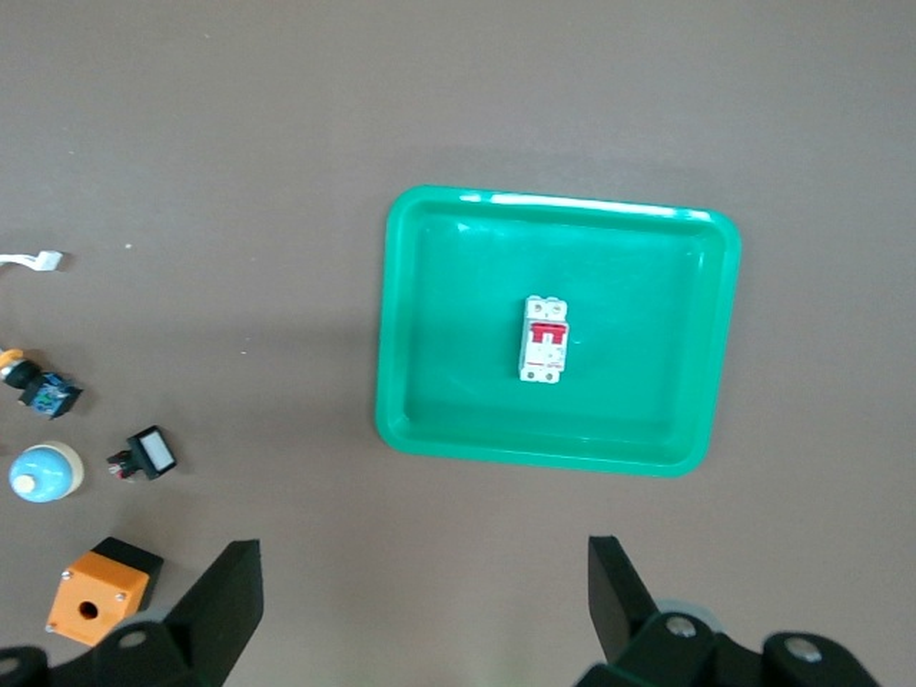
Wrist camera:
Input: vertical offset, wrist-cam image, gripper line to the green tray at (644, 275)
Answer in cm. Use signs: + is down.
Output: -8.4
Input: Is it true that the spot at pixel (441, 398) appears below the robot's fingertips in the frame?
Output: no
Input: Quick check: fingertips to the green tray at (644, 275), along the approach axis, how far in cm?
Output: 39.5
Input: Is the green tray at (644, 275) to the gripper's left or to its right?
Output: right
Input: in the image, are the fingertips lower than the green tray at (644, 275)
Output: yes
